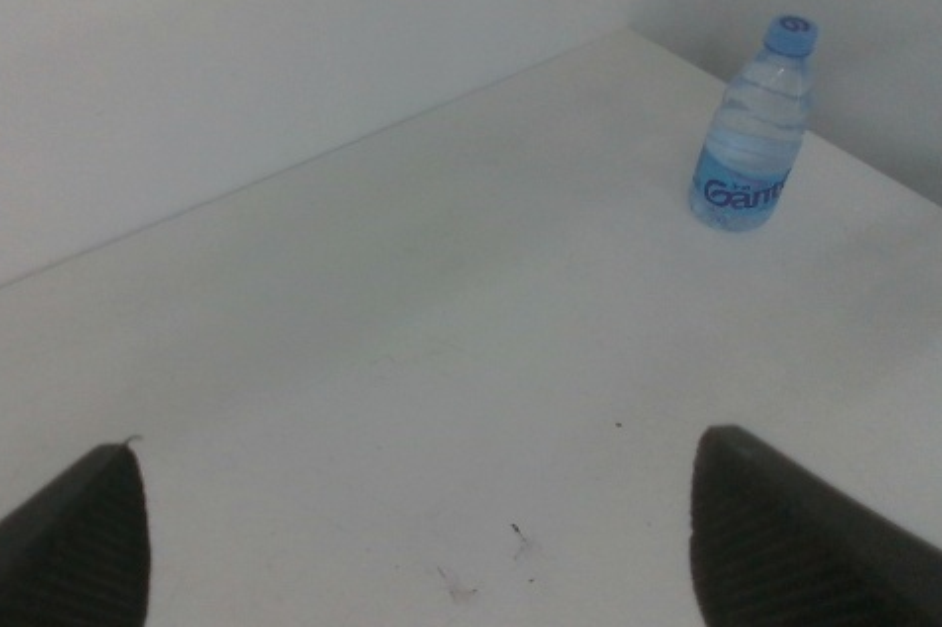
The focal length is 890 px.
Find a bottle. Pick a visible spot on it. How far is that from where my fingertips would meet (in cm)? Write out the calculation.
Where the fingertips would meet: pixel (421, 505), depth ≈ 11.9 cm
Bottle: pixel (753, 143), depth ≈ 61.8 cm
Ahead = object depth - fingertip depth = 61.8 - 11.9 = 49.9 cm
Right of the fingertips ≈ 24.4 cm
Down from the fingertips ≈ -11.9 cm
Total distance = sqrt(ahead^2 + right^2 + down^2) = sqrt(49.9^2 + 24.4^2 + (-11.9)^2) = 56.8 cm
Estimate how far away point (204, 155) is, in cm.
69.7
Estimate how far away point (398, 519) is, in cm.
51.9
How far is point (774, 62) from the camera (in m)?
0.585
